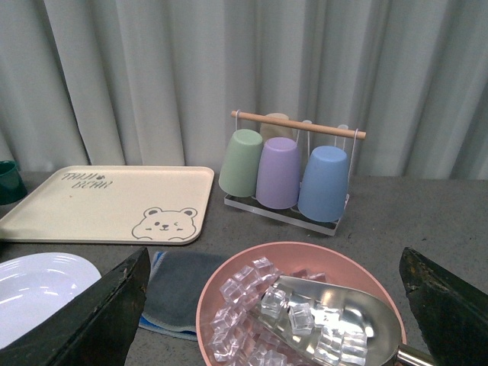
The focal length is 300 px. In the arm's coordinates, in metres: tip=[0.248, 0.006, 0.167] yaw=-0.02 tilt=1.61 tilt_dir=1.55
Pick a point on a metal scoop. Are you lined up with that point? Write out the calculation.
Metal scoop: at (305, 313)
Going straight down, the gripper lands: below the image
Gap right in the image ≈ 0.047 m
Gap up in the image ≈ 0.132 m
Image right, in the arm's axes = (cos(yaw), sin(yaw)) = (cos(-0.02), sin(-0.02)) = (1.000, -0.020)
Image up, in the arm's axes = (-sin(yaw), cos(yaw)) = (0.020, 1.000)
Move = gap right * image right + gap up * image up = 0.047 * (1.000, -0.020) + 0.132 * (0.020, 1.000) = (0.050, 0.131) m
New position = tip + move = (0.248, 0.006) + (0.050, 0.131) = (0.298, 0.137) m
Length of the move = sqrt(0.050^2 + 0.131^2) = 0.140 m
Lined up (within 0.02 m)? 0.140 >= 0.02, so no
